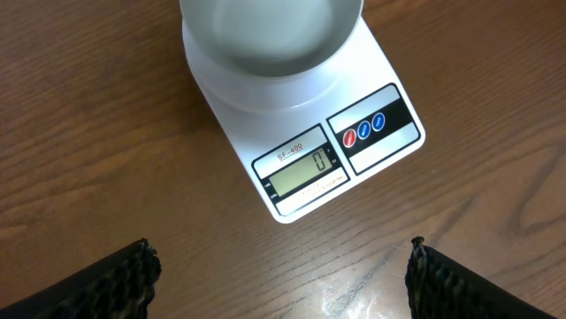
Prompt: Please estimate how far the scale @ (321,127) lies ahead of the gripper tips along its pointing axis.
Response: 6.3in

Prompt: Please say if the scale @ (321,127) is on the left or right of the tool.
Response: Right

